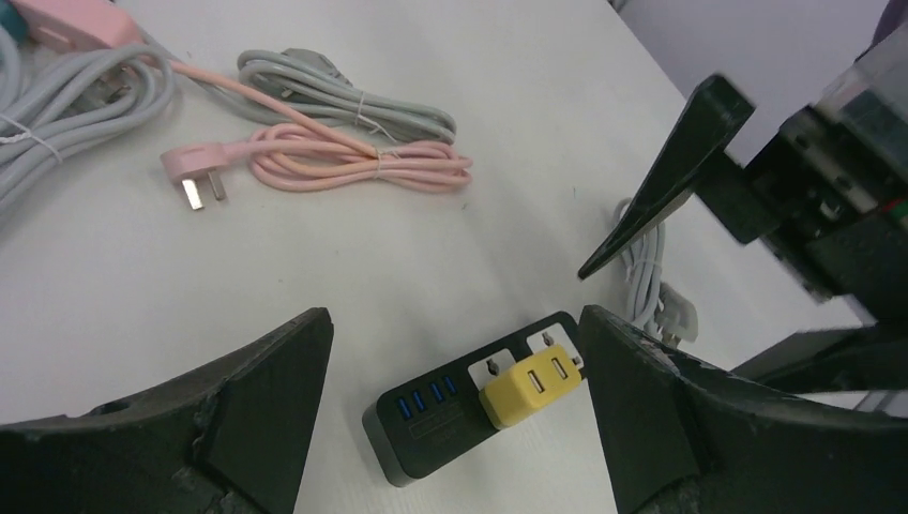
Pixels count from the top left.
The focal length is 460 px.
<question>Give the coordinates of the yellow USB charger plug relative to where the fingertips meet when the gripper is closed, in inches, camera axes x right, y down, z forward.</question>
<answer>[1.7, 1.7, 3.6]</answer>
<question>Using the camera axes x right, y down, z forward, what are the x, y, z coordinates of the black plastic power strip in inches?</question>
<answer>[-0.7, 3.5, 9.9]</answer>
